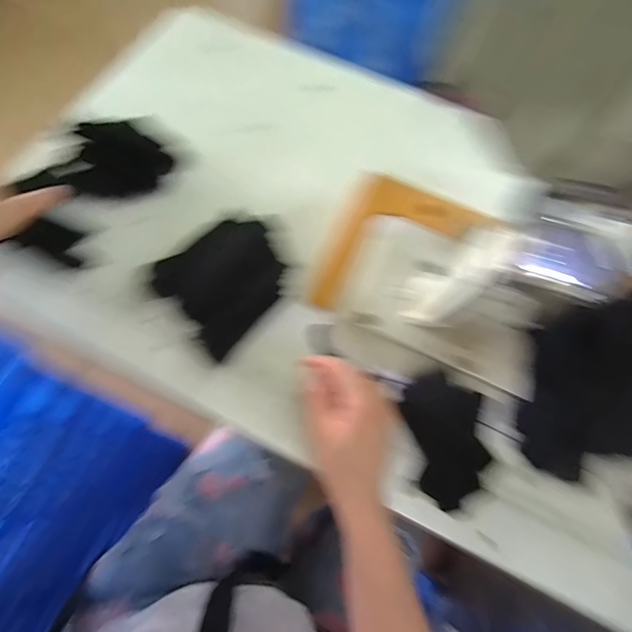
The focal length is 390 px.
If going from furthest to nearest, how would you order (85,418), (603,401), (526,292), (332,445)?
(85,418)
(603,401)
(332,445)
(526,292)

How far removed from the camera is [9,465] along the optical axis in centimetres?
38.5

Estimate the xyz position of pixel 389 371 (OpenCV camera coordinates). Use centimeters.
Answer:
(7.6, 5.8, 41.2)

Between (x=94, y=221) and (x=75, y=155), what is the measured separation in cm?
8.2

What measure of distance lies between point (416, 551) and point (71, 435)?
51.1 cm

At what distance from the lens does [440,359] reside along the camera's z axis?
40.7cm

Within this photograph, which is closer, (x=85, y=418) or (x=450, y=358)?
(x=450, y=358)

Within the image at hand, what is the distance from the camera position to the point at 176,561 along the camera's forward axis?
44.8cm

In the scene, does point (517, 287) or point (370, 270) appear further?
point (370, 270)

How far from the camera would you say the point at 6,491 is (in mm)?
400

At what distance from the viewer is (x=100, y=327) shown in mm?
424

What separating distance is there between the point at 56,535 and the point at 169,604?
251 millimetres

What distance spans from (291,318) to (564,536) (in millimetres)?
333

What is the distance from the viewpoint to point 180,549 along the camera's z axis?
45.5 cm

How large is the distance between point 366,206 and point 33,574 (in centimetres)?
65.6

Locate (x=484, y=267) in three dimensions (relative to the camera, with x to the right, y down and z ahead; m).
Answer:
(0.117, -0.034, 0.278)

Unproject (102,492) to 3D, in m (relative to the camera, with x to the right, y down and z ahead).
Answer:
(-0.349, 0.288, 0.615)

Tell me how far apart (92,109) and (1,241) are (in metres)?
0.259

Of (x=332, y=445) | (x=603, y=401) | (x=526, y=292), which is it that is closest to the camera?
(x=526, y=292)

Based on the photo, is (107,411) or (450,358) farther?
(107,411)

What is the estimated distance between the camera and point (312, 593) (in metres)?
0.604

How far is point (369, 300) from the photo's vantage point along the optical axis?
0.432 meters

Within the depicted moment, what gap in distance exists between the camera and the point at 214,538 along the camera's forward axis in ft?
1.538
